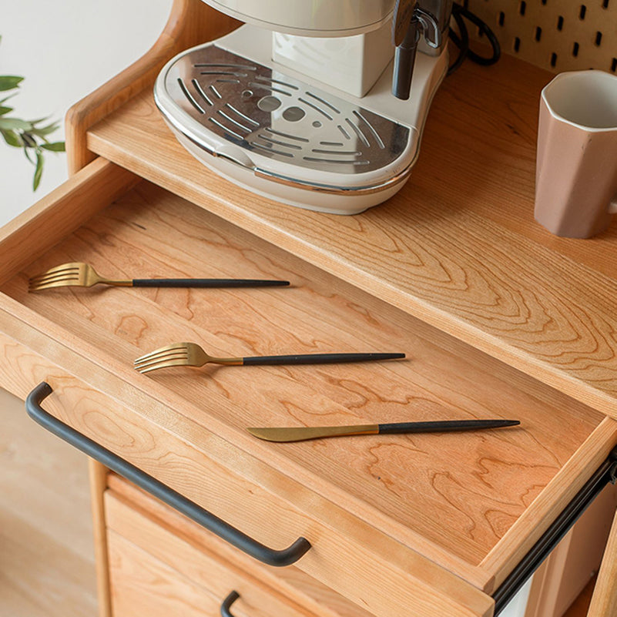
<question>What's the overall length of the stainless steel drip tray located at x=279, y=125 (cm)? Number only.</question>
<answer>20.6</answer>
